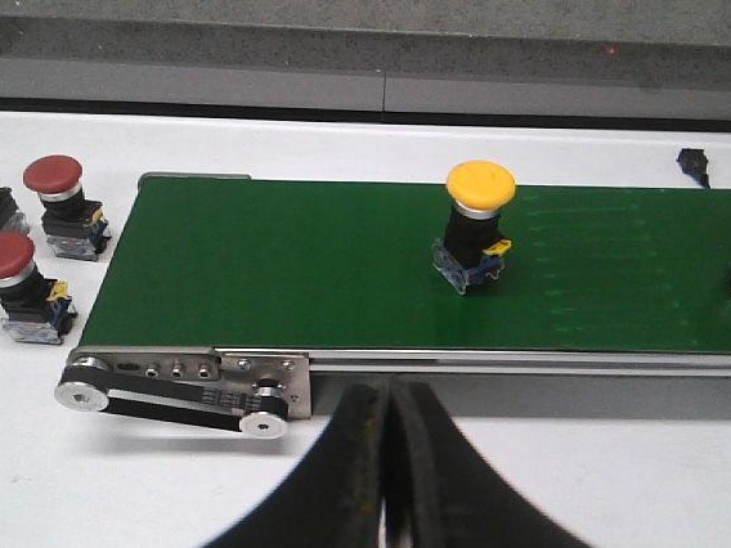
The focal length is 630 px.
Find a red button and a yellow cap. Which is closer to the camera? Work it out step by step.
Red button: at (53, 174), depth ≈ 43.5 cm
Yellow cap: at (481, 185), depth ≈ 34.2 cm
Comparison: 34.2 < 43.5
Closer: yellow cap
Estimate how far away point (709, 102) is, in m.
0.611
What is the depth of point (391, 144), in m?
0.600
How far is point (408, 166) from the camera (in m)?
0.579
